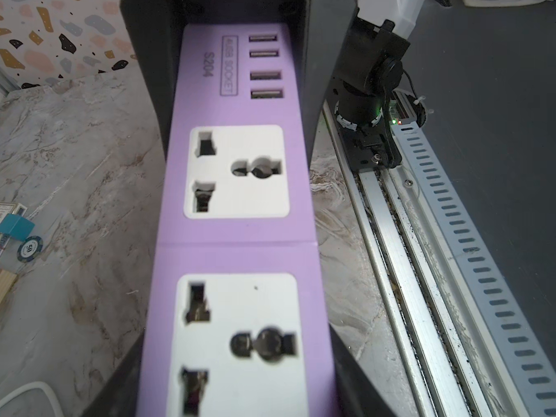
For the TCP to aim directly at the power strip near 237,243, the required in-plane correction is 0.001 m left and 0.040 m up.
